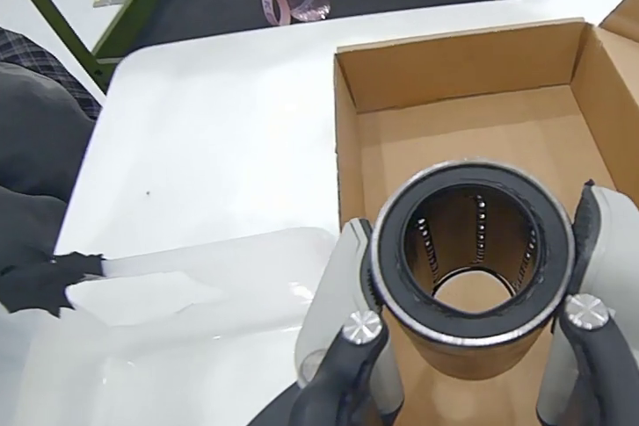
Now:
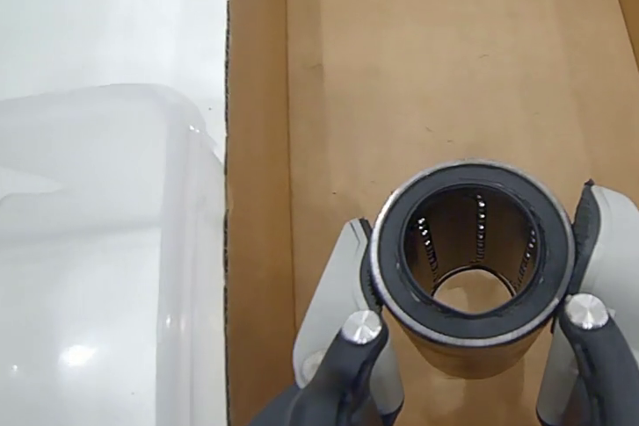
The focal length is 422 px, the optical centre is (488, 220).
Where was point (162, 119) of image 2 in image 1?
[313, 246]
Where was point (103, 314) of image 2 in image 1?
[233, 395]
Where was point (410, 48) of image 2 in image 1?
hidden
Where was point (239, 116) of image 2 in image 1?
hidden
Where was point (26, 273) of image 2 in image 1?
[175, 369]
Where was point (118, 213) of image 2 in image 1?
[251, 318]
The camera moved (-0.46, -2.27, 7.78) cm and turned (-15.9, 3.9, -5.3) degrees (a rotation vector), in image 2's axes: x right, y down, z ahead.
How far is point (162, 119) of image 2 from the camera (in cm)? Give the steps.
In image 1: (313, 246)
Lens distortion: too large to triangulate
Depth ≈ 11.9 cm
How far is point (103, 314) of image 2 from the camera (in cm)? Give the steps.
In image 1: (233, 395)
Lens distortion: too large to triangulate
Depth ≈ 19.1 cm
